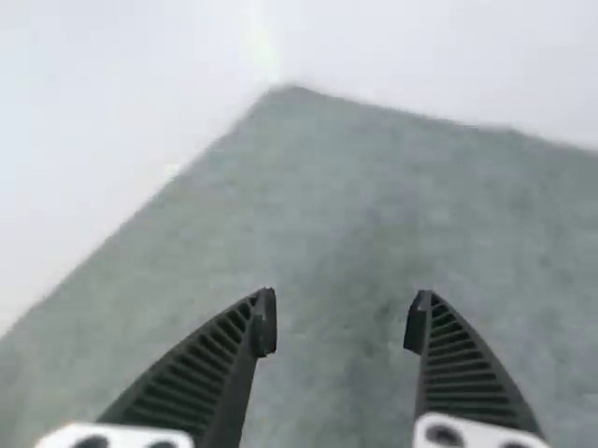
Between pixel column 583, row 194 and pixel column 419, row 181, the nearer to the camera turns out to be pixel column 583, row 194.
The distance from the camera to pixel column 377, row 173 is 15.7 inches.
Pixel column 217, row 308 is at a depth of 14.0 inches.
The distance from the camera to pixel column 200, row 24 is 17.9 inches.
